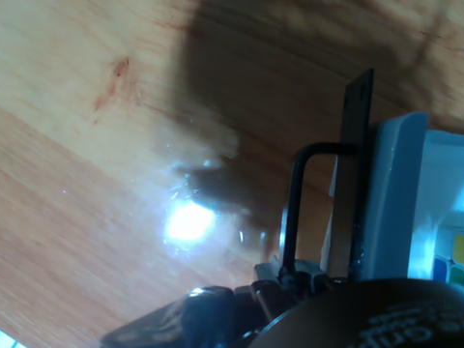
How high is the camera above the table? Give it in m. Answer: The lens's height over the table is 0.370 m.
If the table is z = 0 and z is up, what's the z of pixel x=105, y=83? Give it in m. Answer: Measured up from the table, pixel x=105, y=83 is at 0.000 m.
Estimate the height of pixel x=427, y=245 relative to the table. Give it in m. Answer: Relative to the table, the height of pixel x=427, y=245 is 0.047 m.
